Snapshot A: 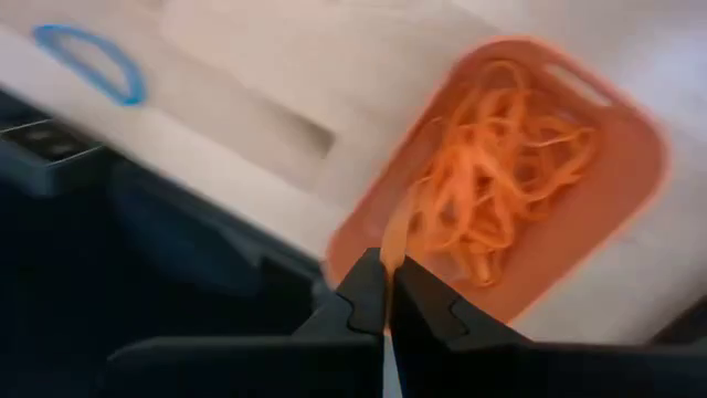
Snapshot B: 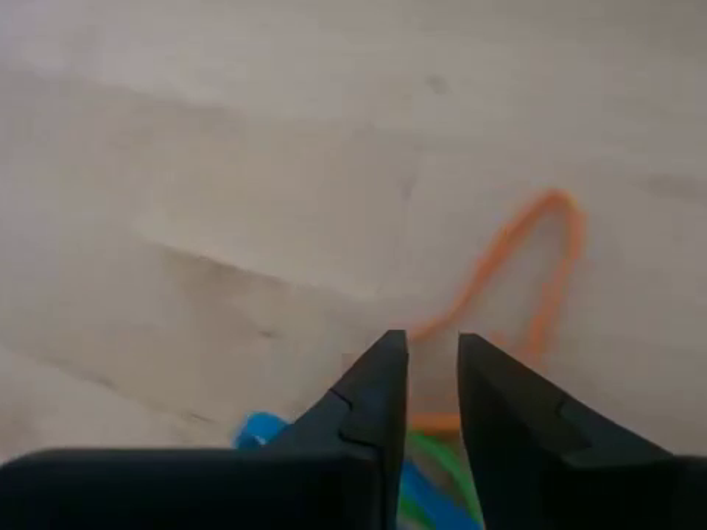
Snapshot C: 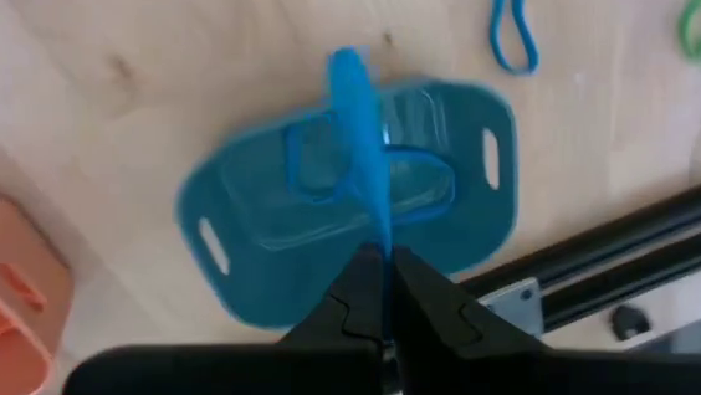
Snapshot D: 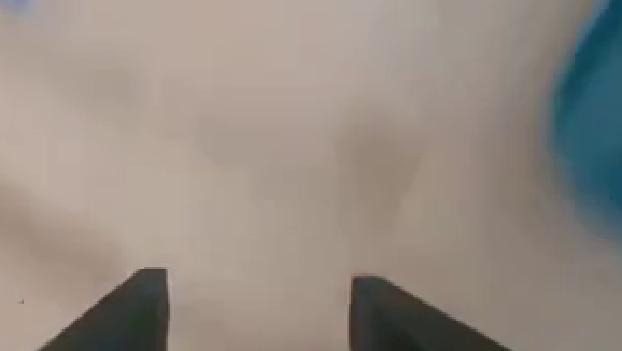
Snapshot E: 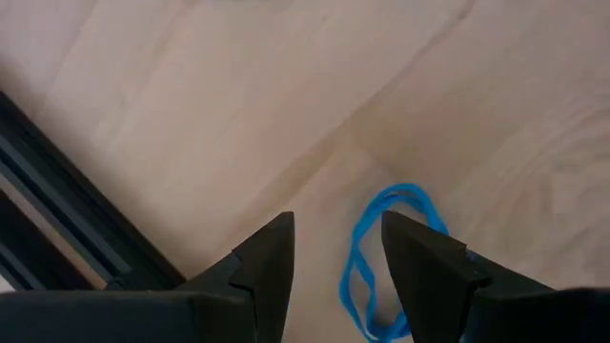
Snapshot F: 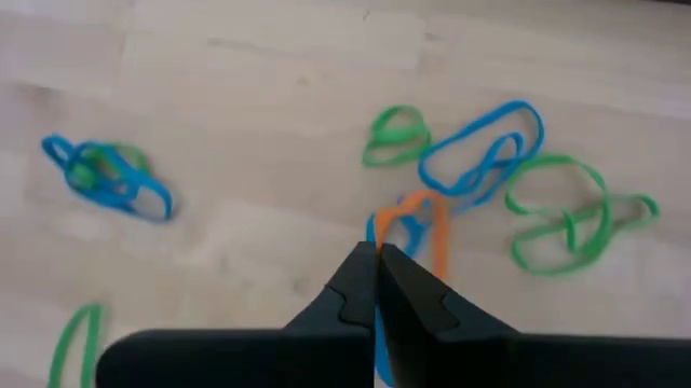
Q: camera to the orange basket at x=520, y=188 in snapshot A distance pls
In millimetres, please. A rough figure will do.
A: 193mm
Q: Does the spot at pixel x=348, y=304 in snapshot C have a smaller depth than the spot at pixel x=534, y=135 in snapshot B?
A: yes
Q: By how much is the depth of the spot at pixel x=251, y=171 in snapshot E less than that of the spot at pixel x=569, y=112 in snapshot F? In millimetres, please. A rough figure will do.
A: 40mm
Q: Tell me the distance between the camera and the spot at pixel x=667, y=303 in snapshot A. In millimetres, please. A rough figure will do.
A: 222mm
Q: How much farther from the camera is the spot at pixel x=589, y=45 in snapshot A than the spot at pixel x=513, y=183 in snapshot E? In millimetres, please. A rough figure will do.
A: 55mm
